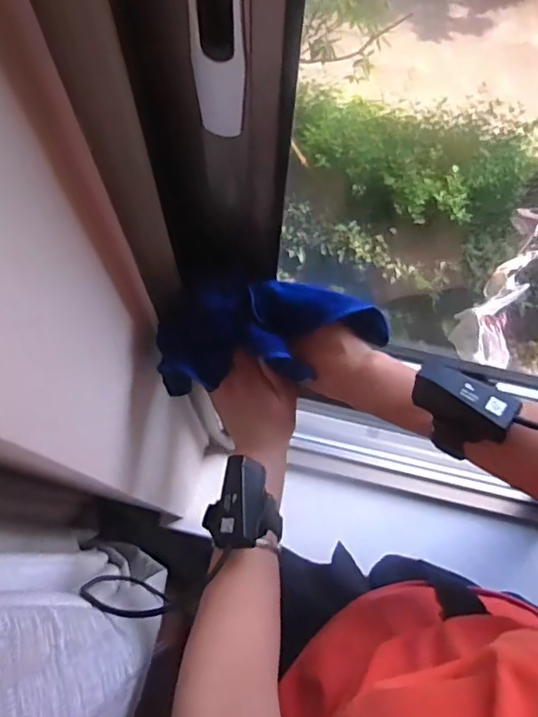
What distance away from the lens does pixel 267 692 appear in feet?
1.23

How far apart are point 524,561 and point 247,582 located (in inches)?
36.87

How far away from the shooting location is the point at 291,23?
9.15 inches

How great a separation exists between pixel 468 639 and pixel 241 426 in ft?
0.85

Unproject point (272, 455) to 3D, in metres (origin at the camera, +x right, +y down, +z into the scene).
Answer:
(0.003, 0.093, 0.529)

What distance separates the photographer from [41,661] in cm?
23.1

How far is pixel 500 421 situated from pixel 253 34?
28.5cm

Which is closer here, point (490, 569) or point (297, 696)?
point (297, 696)

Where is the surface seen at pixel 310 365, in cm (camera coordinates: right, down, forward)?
(3.9, 0.6, 50.7)

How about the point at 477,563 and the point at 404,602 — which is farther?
the point at 477,563

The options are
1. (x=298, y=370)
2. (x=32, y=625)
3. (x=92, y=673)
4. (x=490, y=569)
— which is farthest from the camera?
(x=490, y=569)

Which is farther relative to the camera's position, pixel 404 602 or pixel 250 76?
pixel 404 602

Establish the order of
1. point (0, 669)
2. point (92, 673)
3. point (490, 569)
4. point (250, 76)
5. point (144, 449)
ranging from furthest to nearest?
point (490, 569) > point (144, 449) > point (92, 673) > point (250, 76) > point (0, 669)

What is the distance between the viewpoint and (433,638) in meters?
0.39

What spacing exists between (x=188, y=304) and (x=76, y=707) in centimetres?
27.7

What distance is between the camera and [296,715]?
426 millimetres

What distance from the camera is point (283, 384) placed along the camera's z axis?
1.703 feet

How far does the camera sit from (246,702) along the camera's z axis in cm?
35.7

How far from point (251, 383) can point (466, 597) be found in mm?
255

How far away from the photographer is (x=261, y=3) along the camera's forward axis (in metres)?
0.23

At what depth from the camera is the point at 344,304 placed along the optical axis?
0.47 metres

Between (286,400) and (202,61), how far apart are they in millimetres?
325

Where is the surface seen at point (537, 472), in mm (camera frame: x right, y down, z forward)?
(187, 78, 383)
